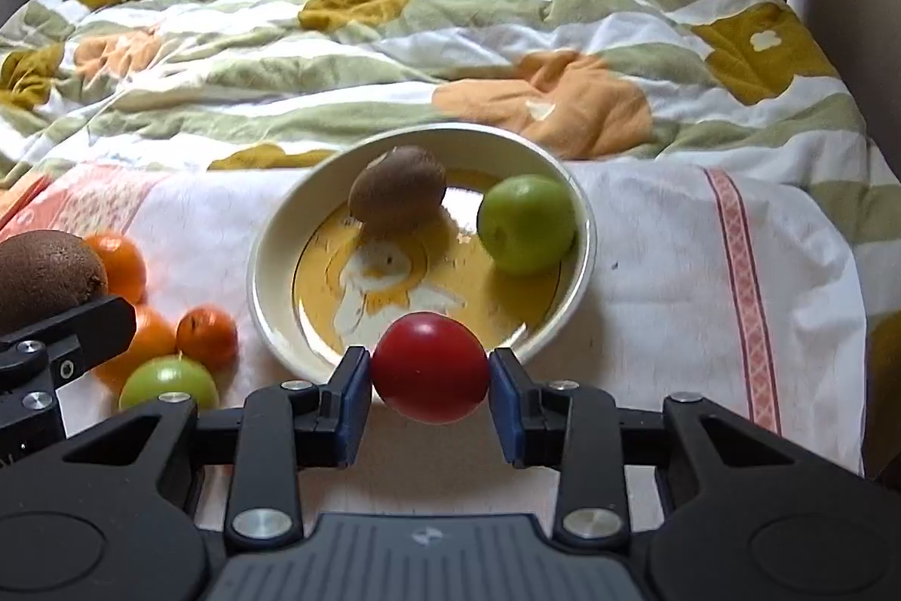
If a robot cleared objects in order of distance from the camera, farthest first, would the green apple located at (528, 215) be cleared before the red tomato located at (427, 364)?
yes
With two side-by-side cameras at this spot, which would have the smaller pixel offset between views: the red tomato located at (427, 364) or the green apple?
the green apple
